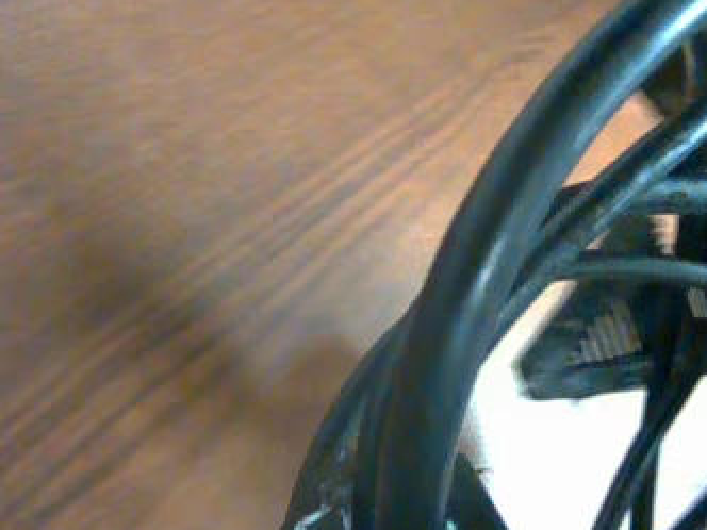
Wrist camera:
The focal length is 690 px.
Between point 50,299 and point 512,435, which is at greater depth?
Point 512,435.
Tell me the distance between the camera and point 62,456.
Roughly 0.20m.
Which is nearer in depth, point 241,190 or point 92,509?
Point 92,509.
Compare the depth of point 701,184 and point 518,226. Which is farther?
Point 701,184.
Distance between point 518,226 and point 62,456 please
Roughly 0.18m.
